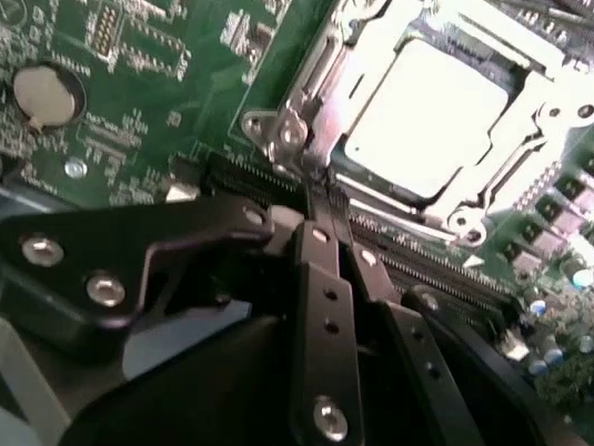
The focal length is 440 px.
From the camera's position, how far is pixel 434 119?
14.2 cm

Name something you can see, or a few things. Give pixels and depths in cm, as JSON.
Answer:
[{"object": "hinge screw", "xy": [289, 131], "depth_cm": 14.7}, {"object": "thin metal lever", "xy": [312, 69], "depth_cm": 13.6}, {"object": "cpu cover", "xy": [540, 97], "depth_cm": 13.8}]

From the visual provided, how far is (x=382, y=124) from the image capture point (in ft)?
0.469

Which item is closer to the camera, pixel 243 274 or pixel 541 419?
pixel 541 419

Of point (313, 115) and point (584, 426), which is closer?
point (313, 115)

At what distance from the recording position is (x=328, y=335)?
3.16 inches

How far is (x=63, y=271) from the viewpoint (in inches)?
2.70

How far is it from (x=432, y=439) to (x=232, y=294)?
0.057 m

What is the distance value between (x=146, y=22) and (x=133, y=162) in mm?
49

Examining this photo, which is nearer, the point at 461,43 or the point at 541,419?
the point at 541,419

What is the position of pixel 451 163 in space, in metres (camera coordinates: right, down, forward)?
(0.052, -0.020, 0.150)

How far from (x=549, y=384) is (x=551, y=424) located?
0.503 feet

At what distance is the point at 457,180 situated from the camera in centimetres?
15.3

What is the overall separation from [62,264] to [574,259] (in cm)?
18.3

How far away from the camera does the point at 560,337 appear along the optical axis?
20.0 centimetres

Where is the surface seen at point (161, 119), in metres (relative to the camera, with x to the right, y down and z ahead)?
(-0.047, -0.036, 0.151)

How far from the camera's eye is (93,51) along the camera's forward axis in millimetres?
140

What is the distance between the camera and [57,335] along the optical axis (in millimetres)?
65
